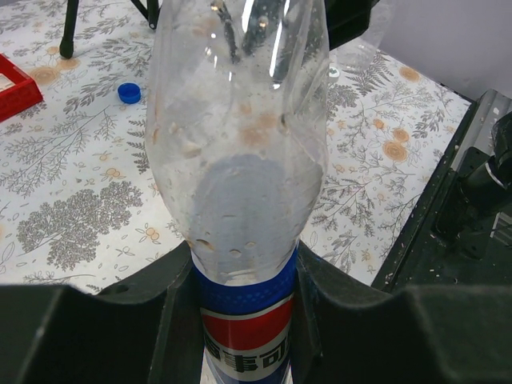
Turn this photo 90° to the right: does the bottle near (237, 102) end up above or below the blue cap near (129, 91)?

Below

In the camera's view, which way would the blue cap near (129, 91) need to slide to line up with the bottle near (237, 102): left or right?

Right

